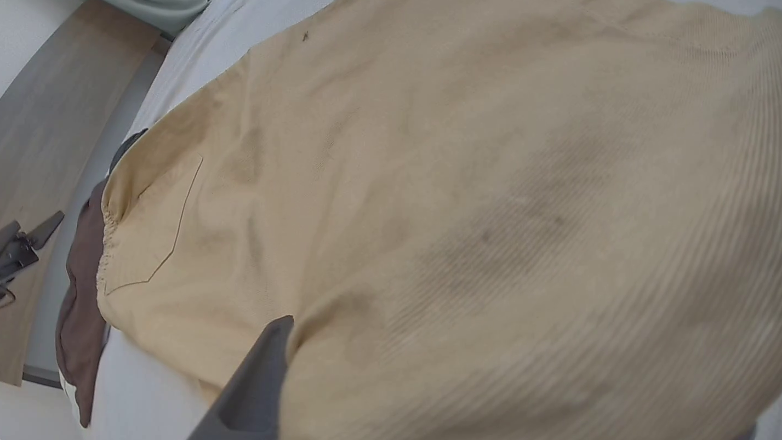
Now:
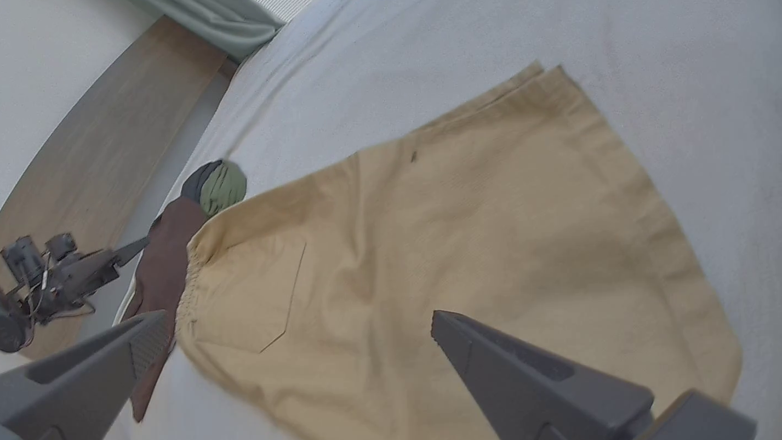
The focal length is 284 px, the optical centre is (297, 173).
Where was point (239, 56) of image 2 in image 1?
[173, 31]
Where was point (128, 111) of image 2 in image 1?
[57, 98]
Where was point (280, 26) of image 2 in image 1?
out of view
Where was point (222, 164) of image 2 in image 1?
[146, 131]
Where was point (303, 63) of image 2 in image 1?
[229, 17]
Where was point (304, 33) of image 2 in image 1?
out of view
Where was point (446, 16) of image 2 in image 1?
out of view
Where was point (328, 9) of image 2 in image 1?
out of view
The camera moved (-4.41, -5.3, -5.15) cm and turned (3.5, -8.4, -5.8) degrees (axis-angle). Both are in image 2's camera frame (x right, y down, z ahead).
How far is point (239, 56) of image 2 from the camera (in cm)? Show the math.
Match in image 1: (173, 31)
Lens distortion: too large to triangulate
Depth by eye ≈ 129.9 cm
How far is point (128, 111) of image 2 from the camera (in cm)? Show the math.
Match in image 1: (57, 98)
Lens distortion: too large to triangulate
Depth by eye ≈ 98.7 cm
